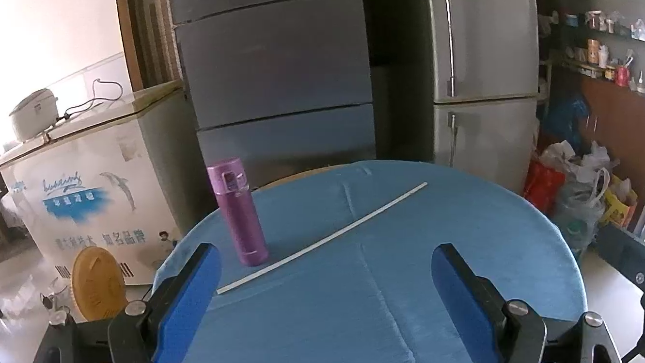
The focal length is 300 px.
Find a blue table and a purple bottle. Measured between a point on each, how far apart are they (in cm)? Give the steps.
Blue table: at (494, 270), depth ≈ 46.9 cm
Purple bottle: at (237, 216), depth ≈ 51.3 cm
Offset in the image plane ≈ 48.6 cm
Depth offset = 51.3 - 46.9 = 4.4 cm
Distance = √(offset in the image plane² + depth offset²) = √(48.6² + 4.4²) = 48.8 cm
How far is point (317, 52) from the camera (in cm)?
83.6
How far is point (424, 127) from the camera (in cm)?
113.1
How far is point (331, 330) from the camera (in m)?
0.416
